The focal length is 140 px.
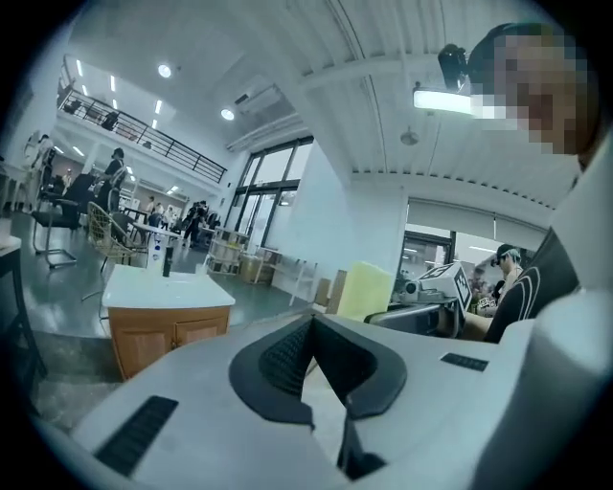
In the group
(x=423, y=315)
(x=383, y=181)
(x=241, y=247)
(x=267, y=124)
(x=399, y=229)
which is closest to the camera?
(x=423, y=315)

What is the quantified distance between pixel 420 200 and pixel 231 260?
154.77 inches

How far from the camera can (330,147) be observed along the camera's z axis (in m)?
1.989

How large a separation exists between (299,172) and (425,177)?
3221mm

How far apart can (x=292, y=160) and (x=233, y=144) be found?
3202mm

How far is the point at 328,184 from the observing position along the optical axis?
3.092m

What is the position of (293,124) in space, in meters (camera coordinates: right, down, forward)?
(-0.529, -3.981, 3.967)

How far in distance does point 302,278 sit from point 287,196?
258.7cm

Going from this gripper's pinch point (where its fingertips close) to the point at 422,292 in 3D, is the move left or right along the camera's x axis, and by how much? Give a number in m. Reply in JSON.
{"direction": "right", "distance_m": 0.165}

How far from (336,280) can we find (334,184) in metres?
2.036

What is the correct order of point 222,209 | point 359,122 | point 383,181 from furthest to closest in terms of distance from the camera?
point 222,209
point 383,181
point 359,122

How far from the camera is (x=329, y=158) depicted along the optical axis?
211.6 centimetres

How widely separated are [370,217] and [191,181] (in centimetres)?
630.4

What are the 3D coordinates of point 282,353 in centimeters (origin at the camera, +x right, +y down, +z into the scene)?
(-1.5, 6.0, 6.9)

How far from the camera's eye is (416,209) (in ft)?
7.637

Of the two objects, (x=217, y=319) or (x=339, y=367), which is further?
(x=217, y=319)

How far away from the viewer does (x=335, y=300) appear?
7.970 ft

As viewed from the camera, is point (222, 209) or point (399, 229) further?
point (222, 209)

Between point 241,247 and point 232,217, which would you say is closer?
point 241,247

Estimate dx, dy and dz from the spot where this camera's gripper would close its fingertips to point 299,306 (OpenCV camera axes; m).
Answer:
(-0.174, 0.941, 2.123)

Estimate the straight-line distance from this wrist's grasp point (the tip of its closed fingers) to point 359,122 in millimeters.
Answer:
2272

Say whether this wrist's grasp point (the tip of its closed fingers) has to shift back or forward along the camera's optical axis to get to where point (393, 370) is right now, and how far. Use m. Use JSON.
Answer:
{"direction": "back", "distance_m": 0.068}

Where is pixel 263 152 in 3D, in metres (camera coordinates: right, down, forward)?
(-1.867, -3.794, 5.202)

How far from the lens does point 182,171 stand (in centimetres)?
409.8

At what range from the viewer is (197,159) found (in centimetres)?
440.1

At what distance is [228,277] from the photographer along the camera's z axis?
2579 mm

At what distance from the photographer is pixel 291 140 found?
4.500 meters
